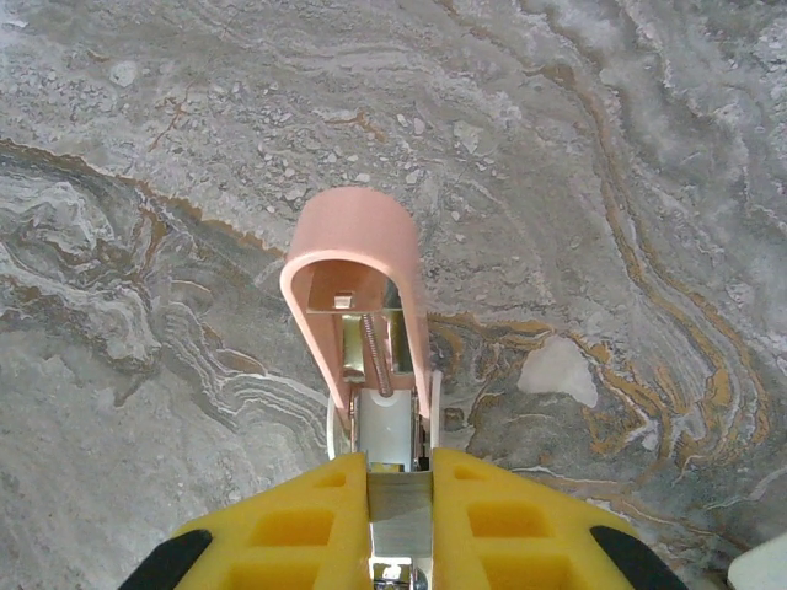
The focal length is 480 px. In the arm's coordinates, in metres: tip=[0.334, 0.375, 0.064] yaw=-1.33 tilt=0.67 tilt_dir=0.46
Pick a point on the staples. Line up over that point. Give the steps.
Staples: at (400, 507)
Spot straight below the gripper: (400, 477)
Error right in the picture ≈ 0.000 m
Error up in the picture ≈ -0.004 m
Picture right, in the arm's axes = (cos(yaw), sin(yaw)) = (cos(-1.33), sin(-1.33)) = (0.238, -0.971)
Picture up, in the arm's axes = (-sin(yaw), cos(yaw)) = (0.971, 0.238)
Move = error right * picture right + error up * picture up = 0.000 * (0.238, -0.971) + (-0.004) * (0.971, 0.238) = (-0.004, -0.001) m
Target = tip + move = (0.334, 0.375) + (-0.004, -0.001) = (0.330, 0.374) m
Distance to move = sqrt((-0.004)^2 + (-0.001)^2) = 0.004 m
Already lined up (within 0.02 m)? 0.004 < 0.02, so yes
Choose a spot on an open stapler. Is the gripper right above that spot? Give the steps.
Open stapler: at (359, 277)
Spot straight below the gripper: (400, 477)
Error right in the picture ≈ -0.004 m
Error up in the picture ≈ 0.036 m
Picture right, in the arm's axes = (cos(yaw), sin(yaw)) = (cos(-1.33), sin(-1.33)) = (0.238, -0.971)
Picture up, in the arm's axes = (-sin(yaw), cos(yaw)) = (0.971, 0.238)
Move = error right * picture right + error up * picture up = -0.004 * (0.238, -0.971) + 0.036 * (0.971, 0.238) = (0.034, 0.012) m
Target = tip + move = (0.334, 0.375) + (0.034, 0.012) = (0.368, 0.387) m
Distance to move = sqrt(0.034^2 + 0.012^2) = 0.036 m
Lined up (within 0.02 m)? 0.036 >= 0.02, so no
